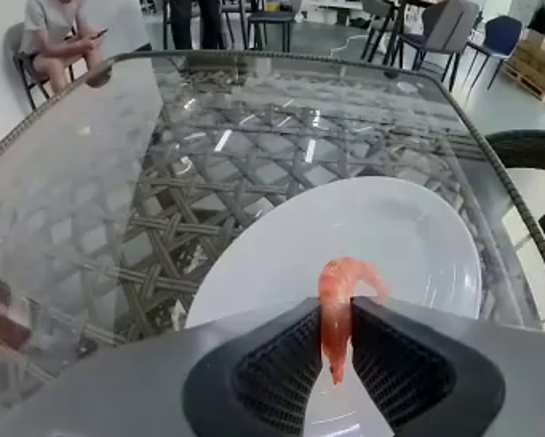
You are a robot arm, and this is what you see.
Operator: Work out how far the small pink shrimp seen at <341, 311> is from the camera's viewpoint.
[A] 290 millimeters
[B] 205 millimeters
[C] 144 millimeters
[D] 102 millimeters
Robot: D
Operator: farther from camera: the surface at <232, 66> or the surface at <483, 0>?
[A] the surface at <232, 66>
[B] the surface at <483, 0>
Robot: B
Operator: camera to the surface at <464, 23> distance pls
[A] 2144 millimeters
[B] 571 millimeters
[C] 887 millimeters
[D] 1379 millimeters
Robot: C
